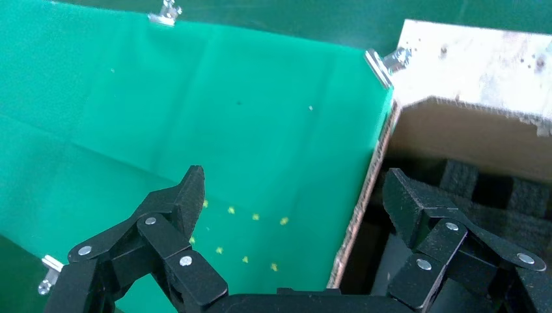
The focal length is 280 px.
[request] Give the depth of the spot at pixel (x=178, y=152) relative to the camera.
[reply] It's about 591 millimetres away.
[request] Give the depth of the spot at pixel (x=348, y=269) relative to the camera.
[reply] It's about 489 millimetres away.
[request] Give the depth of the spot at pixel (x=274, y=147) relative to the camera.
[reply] It's about 526 millimetres away.
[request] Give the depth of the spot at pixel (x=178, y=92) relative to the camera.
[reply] It's about 616 millimetres away.
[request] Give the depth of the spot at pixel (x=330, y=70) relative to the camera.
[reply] It's about 521 millimetres away.
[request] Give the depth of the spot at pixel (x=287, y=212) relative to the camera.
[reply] It's about 494 millimetres away.
